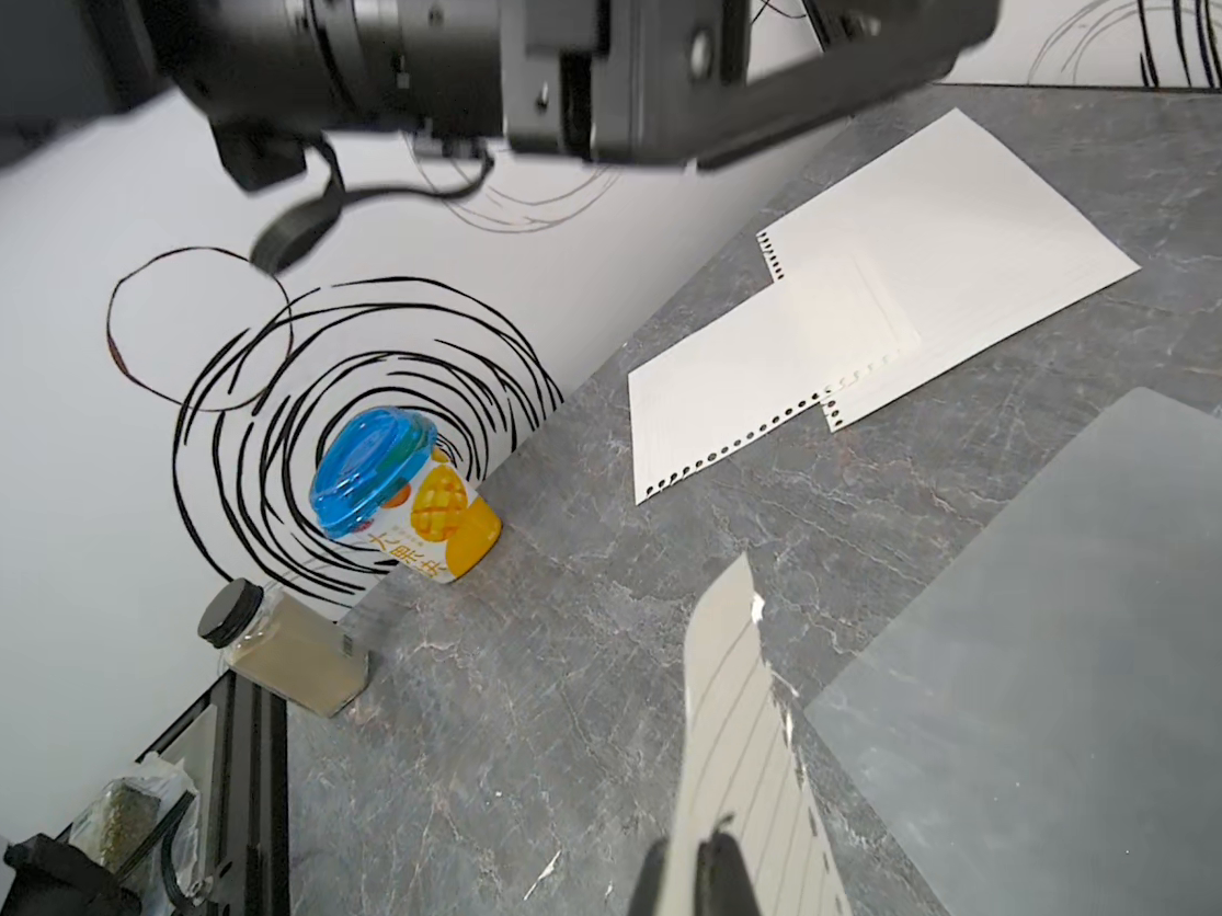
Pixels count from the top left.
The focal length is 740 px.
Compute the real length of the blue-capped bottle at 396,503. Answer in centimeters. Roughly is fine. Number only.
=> 13
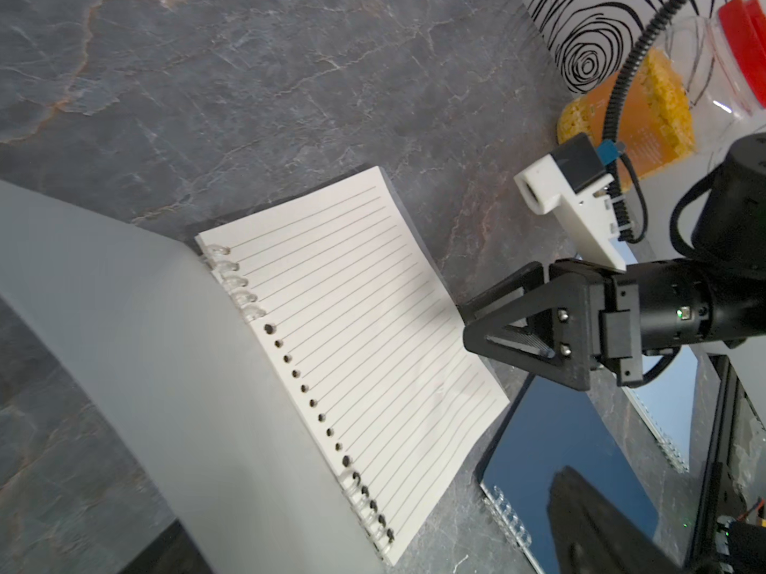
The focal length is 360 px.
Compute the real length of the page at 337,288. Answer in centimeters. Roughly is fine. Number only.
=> 21
